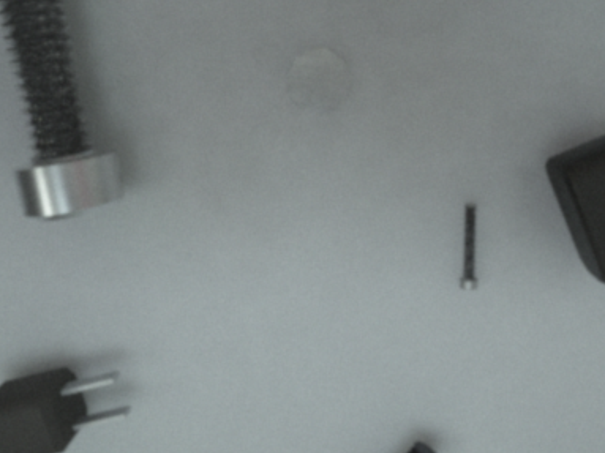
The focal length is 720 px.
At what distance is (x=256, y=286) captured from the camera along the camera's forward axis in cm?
24.8

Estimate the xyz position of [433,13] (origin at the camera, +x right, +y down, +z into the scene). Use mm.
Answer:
(42, -68, 223)

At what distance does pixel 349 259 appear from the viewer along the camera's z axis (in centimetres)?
24.4

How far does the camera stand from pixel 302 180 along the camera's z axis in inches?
9.39

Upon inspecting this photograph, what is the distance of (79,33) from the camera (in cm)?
23.2

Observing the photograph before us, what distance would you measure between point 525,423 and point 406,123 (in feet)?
0.373

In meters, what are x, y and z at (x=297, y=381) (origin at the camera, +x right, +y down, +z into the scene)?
(-0.001, 0.054, 0.255)

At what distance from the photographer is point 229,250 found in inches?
9.67

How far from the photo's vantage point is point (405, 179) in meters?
0.236

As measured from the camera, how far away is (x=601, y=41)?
222mm

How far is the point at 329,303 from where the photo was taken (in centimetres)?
24.8

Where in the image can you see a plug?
[38, 415]
